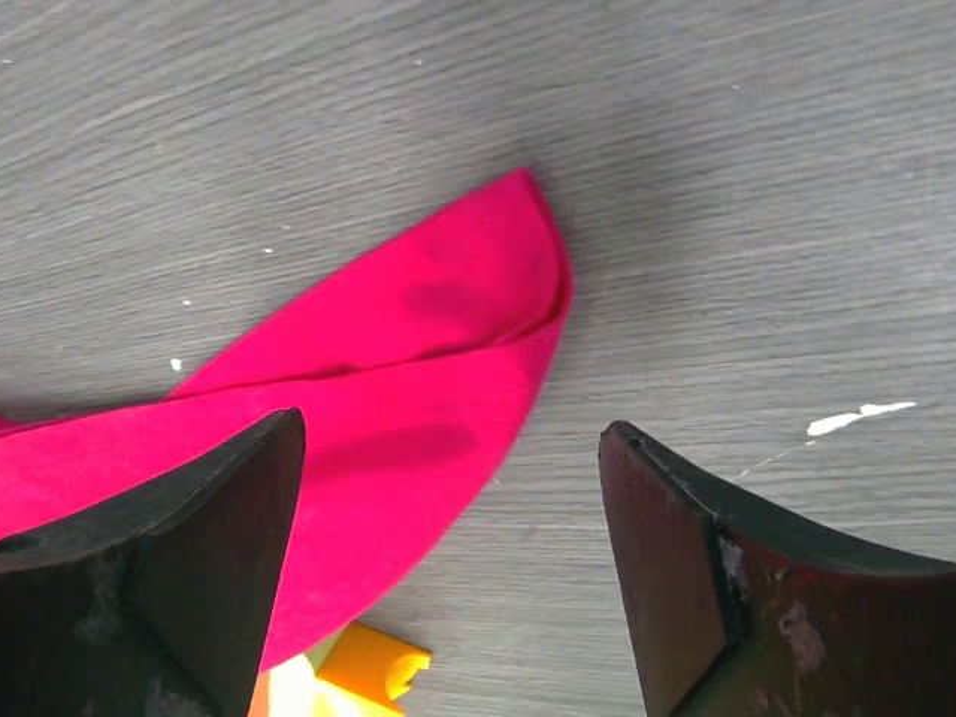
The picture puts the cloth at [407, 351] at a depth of 21.2 cm.
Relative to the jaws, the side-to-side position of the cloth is 1.5 cm to the left.
